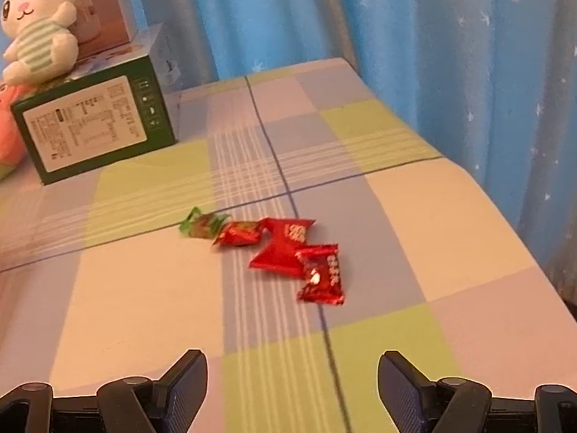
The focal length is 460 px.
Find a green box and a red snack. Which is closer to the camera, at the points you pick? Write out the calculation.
Green box: at (91, 118), depth ≈ 54.0 cm
Red snack: at (319, 259), depth ≈ 35.6 cm
Compare the depths: 35.6 < 54.0
Answer: red snack
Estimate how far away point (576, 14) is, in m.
0.67
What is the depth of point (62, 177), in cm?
57.6
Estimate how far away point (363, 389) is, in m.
0.28
